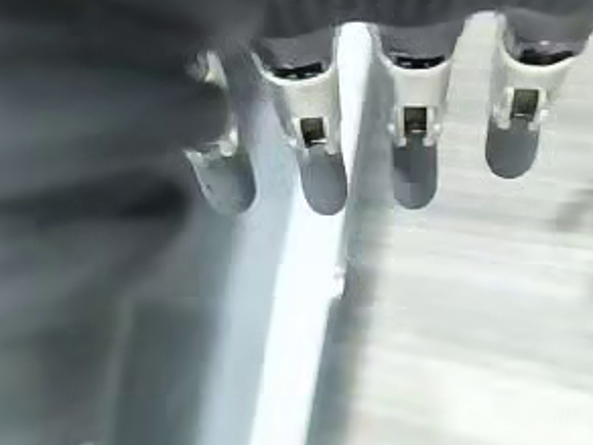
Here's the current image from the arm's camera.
How much farther off is point column 480, row 417 than point column 96, row 409? Use centimeters. Tell me briefly.
=> Around 54.1 cm, I think.
Let me check the distance from point column 370, row 5 to point column 47, row 147. Use centimeters. Tell me briefly.
=> Close to 4.7 cm.
depth from camera for point column 356, row 279
Use centimeters. Tell me briefly.
=> About 68.4 cm.
Distance of point column 370, row 5 from the lens? Use centimeters. Tell me briefly.
=> It's 8.3 cm away.
Compute the depth of point column 462, row 173 in camera coordinates. Use centimeters. Tell me briefly.
=> Its depth is about 63.9 cm.
For this photo, is point column 47, row 147 or point column 342, row 397 closer to the camera? Tell me briefly.
=> Pretty sure it's point column 47, row 147.
